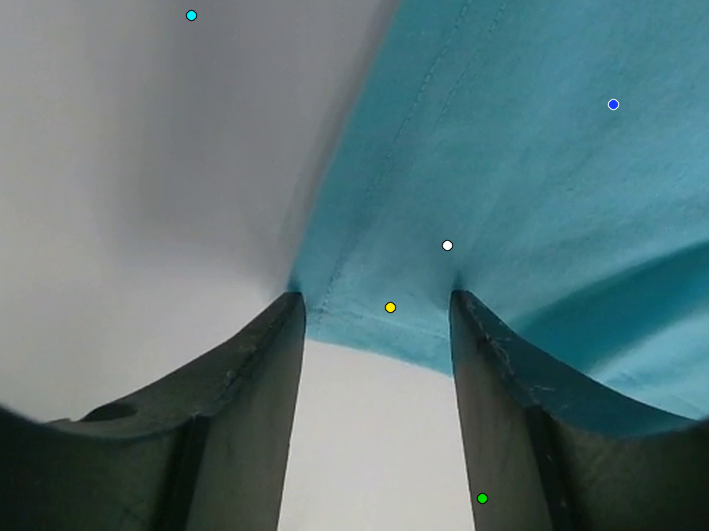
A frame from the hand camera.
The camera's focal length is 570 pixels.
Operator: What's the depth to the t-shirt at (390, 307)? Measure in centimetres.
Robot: 15.3
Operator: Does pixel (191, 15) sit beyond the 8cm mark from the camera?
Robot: yes
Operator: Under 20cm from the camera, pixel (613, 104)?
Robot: yes
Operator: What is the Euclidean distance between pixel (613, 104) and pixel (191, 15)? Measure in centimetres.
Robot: 8.8
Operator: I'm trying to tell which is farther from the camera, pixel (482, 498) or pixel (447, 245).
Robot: pixel (447, 245)
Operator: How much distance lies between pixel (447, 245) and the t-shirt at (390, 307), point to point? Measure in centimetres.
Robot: 2.6
